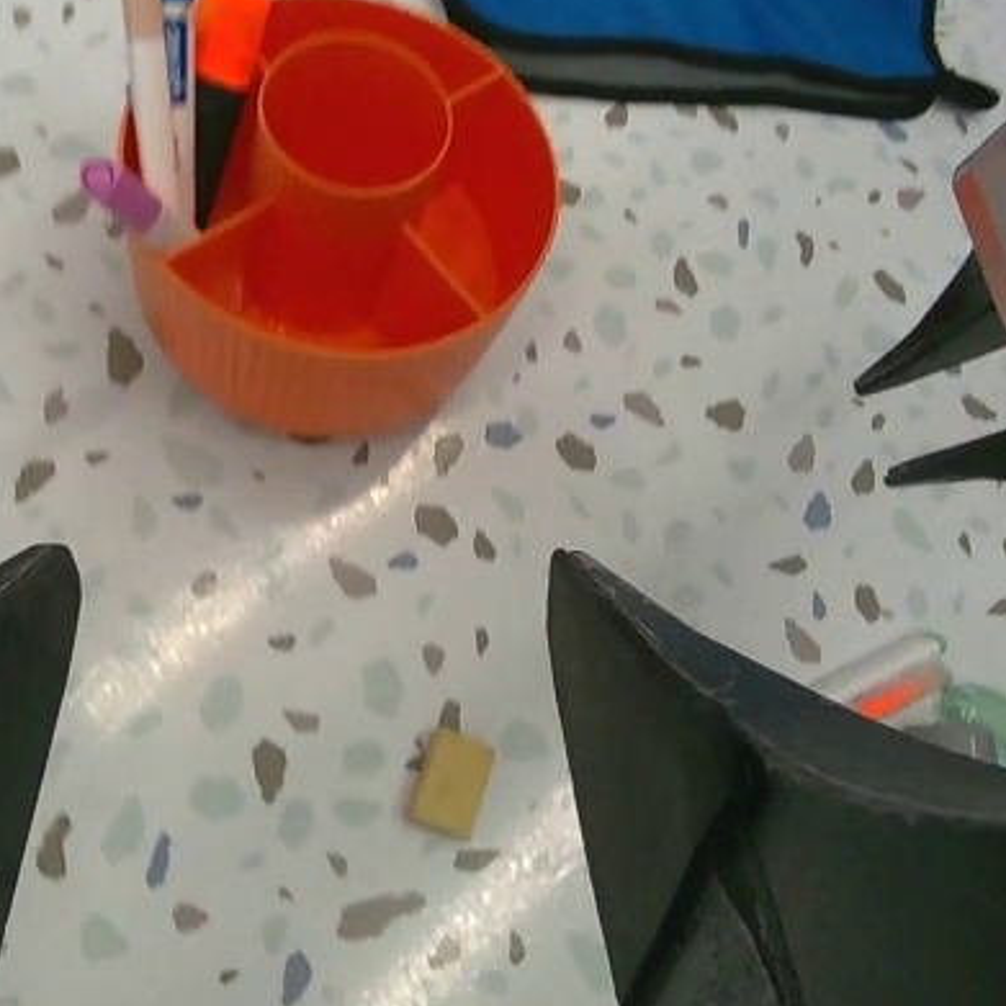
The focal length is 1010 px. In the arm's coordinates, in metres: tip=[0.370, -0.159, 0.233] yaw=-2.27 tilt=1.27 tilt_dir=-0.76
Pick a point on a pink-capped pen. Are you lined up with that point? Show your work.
Pink-capped pen: pixel (117, 186)
Going straight down, the gripper lands at: (214, 730)
Offset right in the image ~ -0.041 m
Offset up in the image ~ 0.124 m
Image right, in the arm's axes = (cos(yaw), sin(yaw)) = (cos(-2.27), sin(-2.27)) = (-0.644, -0.765)
Image up, in the arm's axes = (-sin(yaw), cos(yaw)) = (0.765, -0.644)
Move = offset right * image right + offset up * image up = -0.041 * (-0.644, -0.765) + 0.124 * (0.765, -0.644) = (0.121, -0.048) m
Target = tip + move = (0.370, -0.159) + (0.121, -0.048) = (0.491, -0.207) m
Length of the move = sqrt(0.121**2 + (-0.048)**2) = 0.130 m
Lined up (within 0.02 m)? 0.130 >= 0.02, so no
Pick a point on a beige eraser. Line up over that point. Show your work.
Beige eraser: pixel (454, 780)
Going straight down, the gripper lands at: (214, 730)
Offset right in the image ~ 0.083 m
Offset up in the image ~ -0.016 m
Image right, in the arm's axes = (cos(yaw), sin(yaw)) = (cos(-2.27), sin(-2.27)) = (-0.644, -0.765)
Image up, in the arm's axes = (-sin(yaw), cos(yaw)) = (0.765, -0.644)
Move = offset right * image right + offset up * image up = 0.083 * (-0.644, -0.765) + (-0.016) * (0.765, -0.644) = (-0.066, -0.053) m
Target = tip + move = (0.370, -0.159) + (-0.066, -0.053) = (0.304, -0.212) m
Length of the move = sqrt((-0.066)**2 + (-0.053)**2) = 0.085 m
Lined up to begin with (within 0.02 m)? 0.085 >= 0.02, so no
